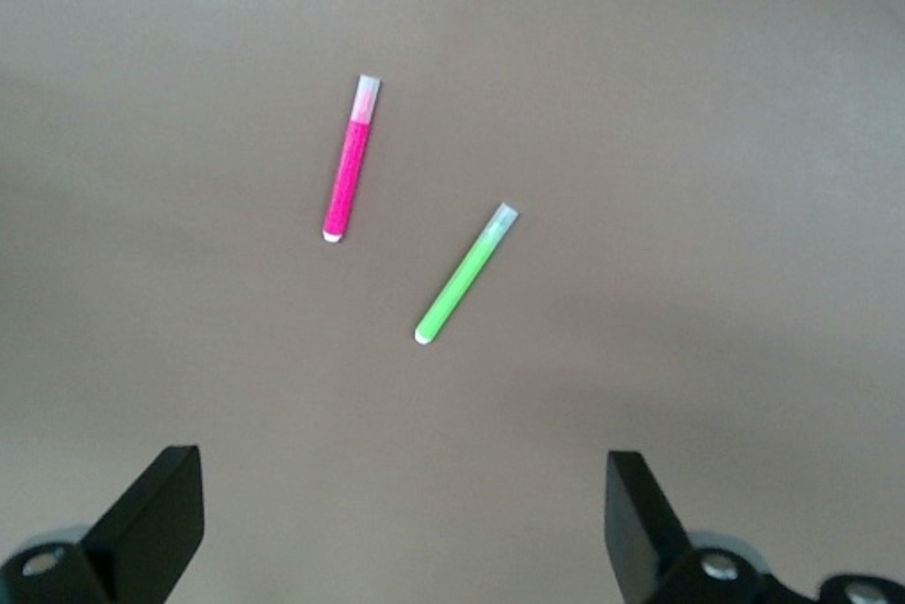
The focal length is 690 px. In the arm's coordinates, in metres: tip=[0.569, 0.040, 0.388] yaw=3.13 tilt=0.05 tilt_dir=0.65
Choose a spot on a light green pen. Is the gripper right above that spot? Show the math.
Light green pen: at (481, 249)
Where the gripper would land: (458, 220)
Error right in the image ~ 0.018 m
Error up in the image ~ -0.022 m
Image right, in the arm's axes = (cos(yaw), sin(yaw)) = (cos(3.13), sin(3.13)) = (-1.000, 0.012)
Image up, in the arm's axes = (-sin(yaw), cos(yaw)) = (-0.012, -1.000)
Move = error right * image right + error up * image up = 0.018 * (-1.000, 0.012) + (-0.022) * (-0.012, -1.000) = (-0.018, 0.022) m
Goal = tip + move = (0.569, 0.040) + (-0.018, 0.022) = (0.551, 0.062) m
Length of the move = sqrt((-0.018)**2 + 0.022**2) = 0.028 m
Lined up (within 0.02 m)? 0.028 >= 0.02, so no
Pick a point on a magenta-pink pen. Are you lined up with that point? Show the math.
Magenta-pink pen: at (336, 222)
Where the gripper would land: (458, 220)
Error right in the image ~ -0.097 m
Error up in the image ~ 0.000 m
Image right, in the arm's axes = (cos(yaw), sin(yaw)) = (cos(3.13), sin(3.13)) = (-1.000, 0.012)
Image up, in the arm's axes = (-sin(yaw), cos(yaw)) = (-0.012, -1.000)
Move = error right * image right + error up * image up = -0.097 * (-1.000, 0.012) + 0.000 * (-0.012, -1.000) = (0.097, -0.001) m
Goal = tip + move = (0.569, 0.040) + (0.097, -0.001) = (0.666, 0.039) m
Length of the move = sqrt(0.097**2 + (-0.001)**2) = 0.097 m
Lined up (within 0.02 m)? 0.097 >= 0.02, so no
